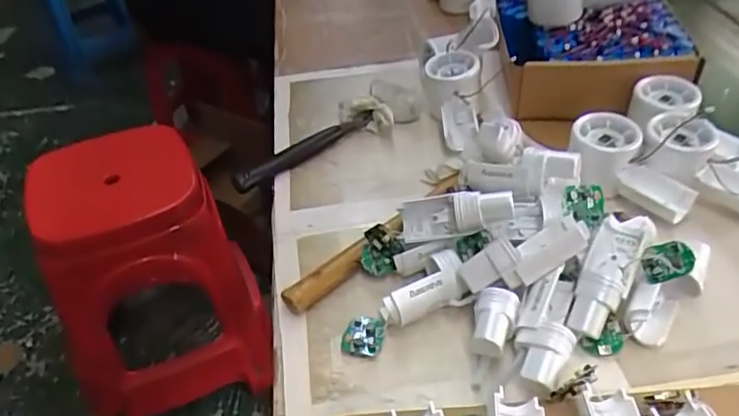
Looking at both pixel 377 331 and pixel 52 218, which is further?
pixel 52 218

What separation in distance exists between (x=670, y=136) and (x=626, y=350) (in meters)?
0.203

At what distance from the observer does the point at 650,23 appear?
0.618 meters

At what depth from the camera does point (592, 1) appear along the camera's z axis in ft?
2.061

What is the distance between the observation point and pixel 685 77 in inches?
22.66

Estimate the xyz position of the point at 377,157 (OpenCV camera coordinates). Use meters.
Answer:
(0.009, -0.052, 0.598)

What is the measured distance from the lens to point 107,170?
1013 millimetres

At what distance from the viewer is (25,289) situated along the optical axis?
1473mm

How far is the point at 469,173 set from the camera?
1.650 feet

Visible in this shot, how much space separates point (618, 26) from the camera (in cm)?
61.2

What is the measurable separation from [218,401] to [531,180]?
3.014 feet

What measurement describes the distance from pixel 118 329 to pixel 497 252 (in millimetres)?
1050

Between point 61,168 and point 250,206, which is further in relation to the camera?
point 250,206

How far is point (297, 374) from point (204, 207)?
602 mm

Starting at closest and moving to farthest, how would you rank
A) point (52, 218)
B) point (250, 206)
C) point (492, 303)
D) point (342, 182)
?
point (492, 303), point (342, 182), point (52, 218), point (250, 206)

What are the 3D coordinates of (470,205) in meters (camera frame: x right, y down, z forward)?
(0.076, -0.002, 0.434)

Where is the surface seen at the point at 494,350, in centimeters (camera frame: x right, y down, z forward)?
(8.3, 9.5, 38.6)

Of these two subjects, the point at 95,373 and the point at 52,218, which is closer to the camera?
the point at 52,218

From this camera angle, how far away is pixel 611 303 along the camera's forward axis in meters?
0.402

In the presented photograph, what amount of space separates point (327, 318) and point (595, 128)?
297 millimetres

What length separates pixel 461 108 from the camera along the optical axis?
0.587 meters

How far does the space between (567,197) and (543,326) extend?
105 mm

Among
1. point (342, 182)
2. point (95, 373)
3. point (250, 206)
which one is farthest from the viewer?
point (250, 206)
